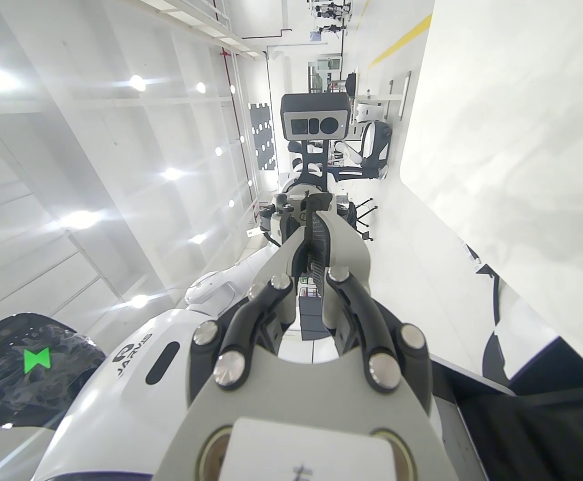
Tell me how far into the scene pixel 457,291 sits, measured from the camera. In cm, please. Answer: 138.8
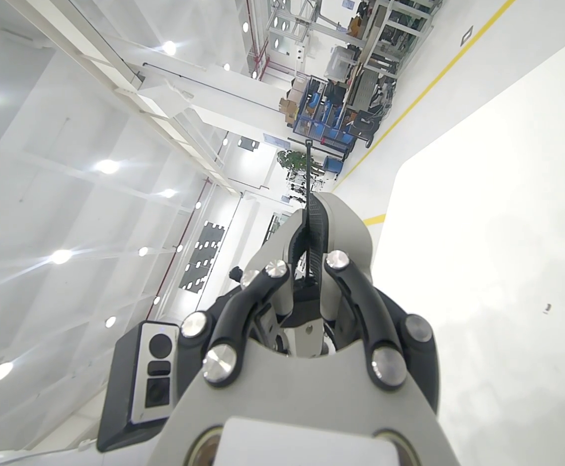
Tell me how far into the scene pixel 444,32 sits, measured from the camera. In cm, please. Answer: 201.4
